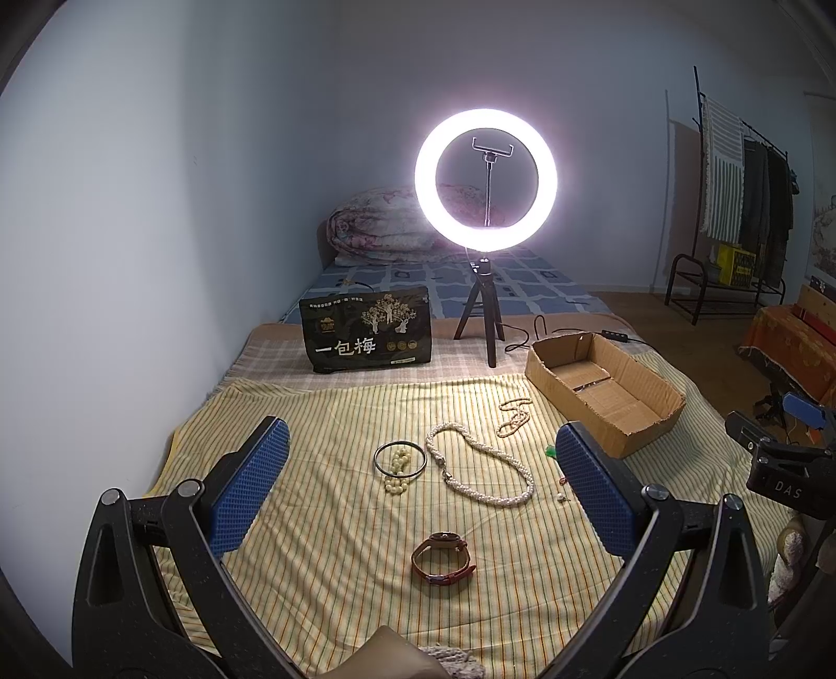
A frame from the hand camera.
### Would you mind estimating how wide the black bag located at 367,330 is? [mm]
Approximately 142 millimeters

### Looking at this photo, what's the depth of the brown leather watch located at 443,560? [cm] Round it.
Approximately 27 centimeters

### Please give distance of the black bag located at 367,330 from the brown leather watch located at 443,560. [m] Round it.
Approximately 0.41 meters

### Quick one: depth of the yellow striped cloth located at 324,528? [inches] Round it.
Approximately 12 inches

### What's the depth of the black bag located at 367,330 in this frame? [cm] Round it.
Approximately 59 centimeters

